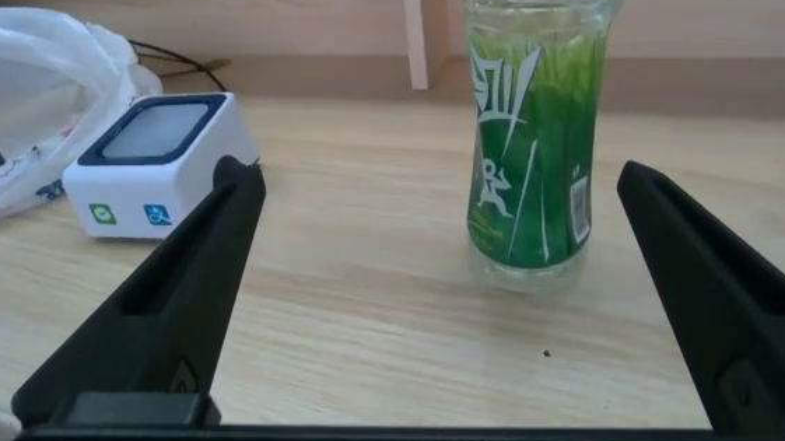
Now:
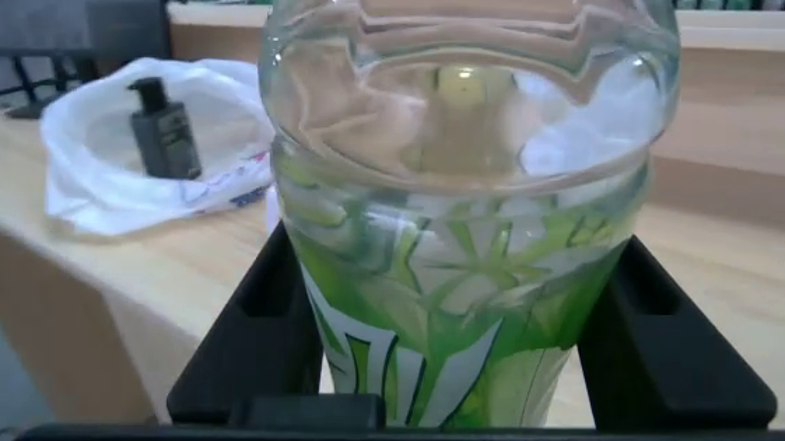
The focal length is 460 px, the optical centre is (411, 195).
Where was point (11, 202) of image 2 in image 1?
out of view
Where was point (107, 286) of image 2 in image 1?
out of view
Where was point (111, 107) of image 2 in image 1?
out of view
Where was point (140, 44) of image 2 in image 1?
out of view
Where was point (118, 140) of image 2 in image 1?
out of view
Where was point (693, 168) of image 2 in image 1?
hidden
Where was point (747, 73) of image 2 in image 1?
out of view
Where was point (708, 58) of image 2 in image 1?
out of view
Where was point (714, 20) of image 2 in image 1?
out of view
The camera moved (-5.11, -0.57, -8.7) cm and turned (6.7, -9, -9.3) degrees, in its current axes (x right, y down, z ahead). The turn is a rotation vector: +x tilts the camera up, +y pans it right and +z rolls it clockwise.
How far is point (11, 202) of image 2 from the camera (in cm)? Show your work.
In image 1: out of view, so can't triangulate
Depth ≈ 59.0 cm
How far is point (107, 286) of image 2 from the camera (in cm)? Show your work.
In image 1: out of view, so can't triangulate
Depth ≈ 42.8 cm
